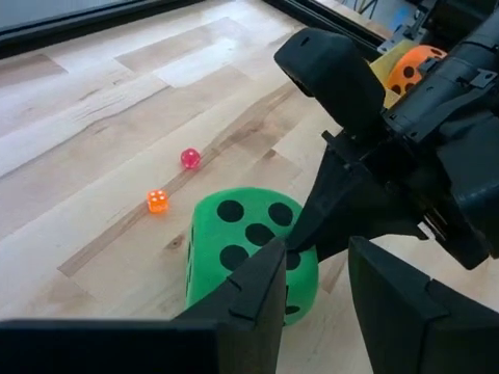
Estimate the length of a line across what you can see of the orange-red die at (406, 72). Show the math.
Actual size ≈ 8.2 cm
Endpoints: (389, 89), (433, 47)
Apparent size = √((433 - 389)² + (89 - 47)²) = 61 px
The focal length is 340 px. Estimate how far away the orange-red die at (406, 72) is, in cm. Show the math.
Distance = focal length × actual size / apparent size = 340 × 8.2 / 61 = 45.7 cm
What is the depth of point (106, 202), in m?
0.280
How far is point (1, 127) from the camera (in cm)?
29.5
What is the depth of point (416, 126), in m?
0.194
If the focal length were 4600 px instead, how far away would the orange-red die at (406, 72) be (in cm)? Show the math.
Distance = focal length × actual size / apparent size = 4600 × 8.2 / 61 = 618.4 cm
